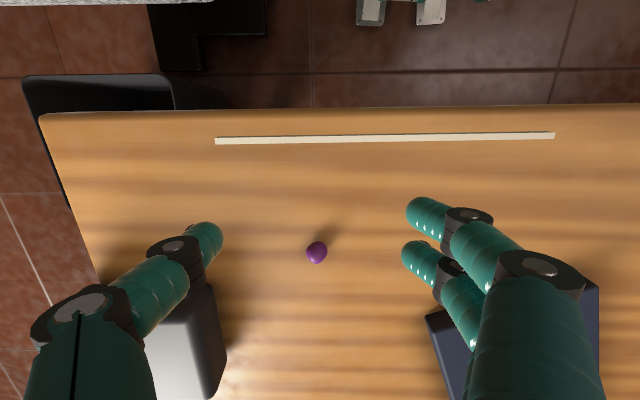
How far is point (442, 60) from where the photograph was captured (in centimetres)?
95.2

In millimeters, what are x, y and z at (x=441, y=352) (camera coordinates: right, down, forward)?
(174, 218, 376)

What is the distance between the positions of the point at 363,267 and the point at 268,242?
0.135 m

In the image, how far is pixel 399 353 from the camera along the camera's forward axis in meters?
0.424

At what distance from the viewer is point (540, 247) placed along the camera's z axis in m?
0.355

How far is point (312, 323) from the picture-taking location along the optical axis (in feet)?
1.312

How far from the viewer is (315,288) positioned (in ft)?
1.235

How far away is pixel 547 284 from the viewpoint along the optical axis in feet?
0.198

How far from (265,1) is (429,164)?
84.3cm

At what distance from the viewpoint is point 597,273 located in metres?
0.371

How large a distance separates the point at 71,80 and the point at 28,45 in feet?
1.833

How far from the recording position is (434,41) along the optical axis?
93.0cm

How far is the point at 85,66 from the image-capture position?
949 millimetres

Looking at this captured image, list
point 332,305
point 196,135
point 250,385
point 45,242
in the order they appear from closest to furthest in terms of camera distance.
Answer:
point 196,135
point 332,305
point 250,385
point 45,242

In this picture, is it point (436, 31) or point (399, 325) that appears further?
point (436, 31)

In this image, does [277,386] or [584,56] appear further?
[584,56]

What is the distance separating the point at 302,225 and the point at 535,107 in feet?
0.989

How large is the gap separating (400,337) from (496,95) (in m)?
1.005

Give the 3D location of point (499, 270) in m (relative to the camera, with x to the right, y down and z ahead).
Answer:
(0.048, 0.019, 0.070)

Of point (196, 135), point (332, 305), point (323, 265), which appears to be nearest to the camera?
point (196, 135)

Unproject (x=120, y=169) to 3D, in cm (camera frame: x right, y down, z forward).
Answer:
(-23.7, -3.6, 31.2)

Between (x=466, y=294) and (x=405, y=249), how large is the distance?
0.037 meters

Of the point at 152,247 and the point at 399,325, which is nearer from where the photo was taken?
the point at 152,247
